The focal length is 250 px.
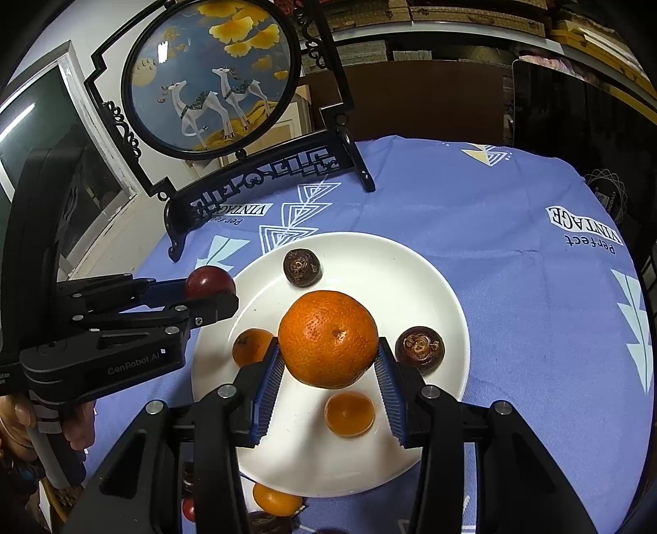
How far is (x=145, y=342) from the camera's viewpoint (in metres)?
0.08

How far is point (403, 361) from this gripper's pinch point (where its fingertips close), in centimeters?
8.5

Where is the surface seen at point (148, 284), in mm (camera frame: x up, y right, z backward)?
(-3, -129, -146)

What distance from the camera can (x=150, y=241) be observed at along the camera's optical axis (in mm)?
1103

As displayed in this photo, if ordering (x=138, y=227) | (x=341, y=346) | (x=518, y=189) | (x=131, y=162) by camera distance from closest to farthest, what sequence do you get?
(x=341, y=346) → (x=518, y=189) → (x=131, y=162) → (x=138, y=227)

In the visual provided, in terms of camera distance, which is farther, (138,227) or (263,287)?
(138,227)

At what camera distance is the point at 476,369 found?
0.593ft

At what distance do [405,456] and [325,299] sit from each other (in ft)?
0.42

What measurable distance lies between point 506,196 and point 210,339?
0.43m

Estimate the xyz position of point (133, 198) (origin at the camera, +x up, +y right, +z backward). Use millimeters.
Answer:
(426, -1032, -982)

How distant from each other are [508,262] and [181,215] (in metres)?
0.54

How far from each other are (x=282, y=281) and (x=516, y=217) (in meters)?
0.31

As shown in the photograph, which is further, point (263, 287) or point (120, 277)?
point (263, 287)

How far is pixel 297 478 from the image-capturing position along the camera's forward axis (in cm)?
14.7

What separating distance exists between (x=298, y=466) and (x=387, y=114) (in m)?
1.12

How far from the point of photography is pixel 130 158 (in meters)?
0.31

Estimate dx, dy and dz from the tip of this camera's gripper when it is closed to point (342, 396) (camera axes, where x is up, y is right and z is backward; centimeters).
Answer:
(-4.8, 0.8, -4.1)

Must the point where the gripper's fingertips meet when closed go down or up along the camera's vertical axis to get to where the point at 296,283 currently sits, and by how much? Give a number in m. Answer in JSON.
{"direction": "up", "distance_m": 0.033}

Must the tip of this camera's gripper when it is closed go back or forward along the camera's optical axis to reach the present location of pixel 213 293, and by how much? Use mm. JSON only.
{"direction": "forward", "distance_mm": 24}

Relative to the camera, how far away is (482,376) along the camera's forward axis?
17.6 centimetres

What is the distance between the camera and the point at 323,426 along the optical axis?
184mm

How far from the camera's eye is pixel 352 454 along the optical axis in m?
0.16

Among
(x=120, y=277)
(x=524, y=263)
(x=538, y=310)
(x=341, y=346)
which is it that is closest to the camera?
(x=341, y=346)

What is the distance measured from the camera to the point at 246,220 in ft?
1.37

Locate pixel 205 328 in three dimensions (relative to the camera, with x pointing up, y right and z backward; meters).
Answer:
(-0.052, -0.132, -0.243)

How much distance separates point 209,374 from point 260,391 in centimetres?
18.3

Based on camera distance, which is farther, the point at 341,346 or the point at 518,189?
the point at 518,189
